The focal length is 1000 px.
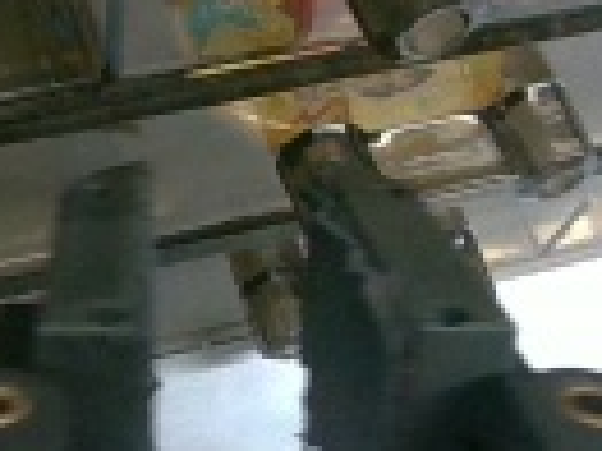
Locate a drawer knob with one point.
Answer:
[268,292]

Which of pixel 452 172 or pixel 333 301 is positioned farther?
pixel 452 172

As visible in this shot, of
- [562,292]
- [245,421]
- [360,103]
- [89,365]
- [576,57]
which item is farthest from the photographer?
[562,292]

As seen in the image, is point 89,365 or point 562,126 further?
point 562,126

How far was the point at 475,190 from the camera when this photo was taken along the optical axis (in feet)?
0.394

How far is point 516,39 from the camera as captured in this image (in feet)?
0.354

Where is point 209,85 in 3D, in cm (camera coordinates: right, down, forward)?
(-0.9, -1.4, 9.8)

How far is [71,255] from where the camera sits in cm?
8.3

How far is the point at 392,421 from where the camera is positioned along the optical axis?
79mm

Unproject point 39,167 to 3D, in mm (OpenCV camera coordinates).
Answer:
(-25, -5, 91)

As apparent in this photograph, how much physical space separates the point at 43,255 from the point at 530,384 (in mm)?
54

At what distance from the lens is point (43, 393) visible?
0.071 metres

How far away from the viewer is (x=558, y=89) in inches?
4.69

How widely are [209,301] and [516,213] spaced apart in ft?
0.154

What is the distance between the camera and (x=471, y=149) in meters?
0.108

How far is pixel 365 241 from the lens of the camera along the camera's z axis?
8.8 cm

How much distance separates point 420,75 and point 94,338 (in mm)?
46
